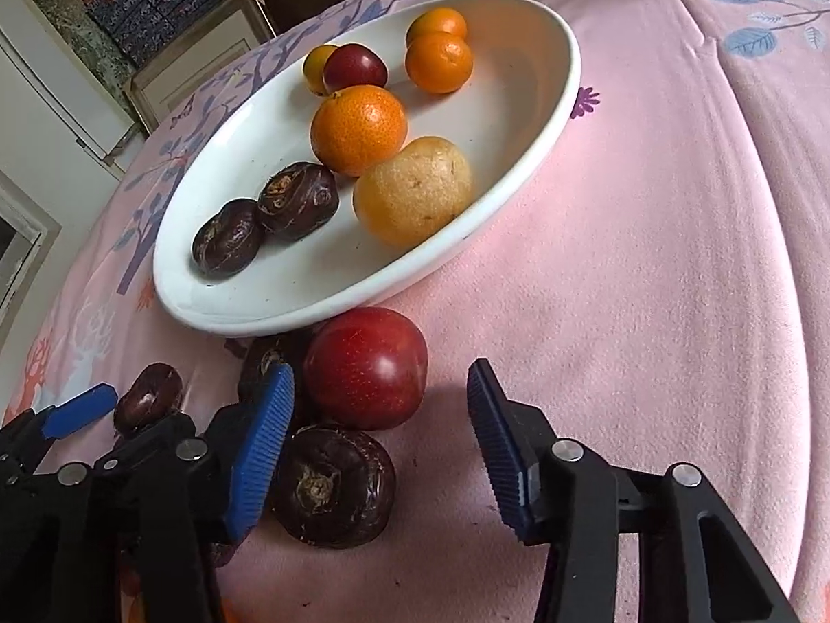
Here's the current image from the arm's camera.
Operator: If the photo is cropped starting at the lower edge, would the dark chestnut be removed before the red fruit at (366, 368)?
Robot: yes
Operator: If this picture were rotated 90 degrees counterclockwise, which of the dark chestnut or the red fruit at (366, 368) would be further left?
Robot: the red fruit
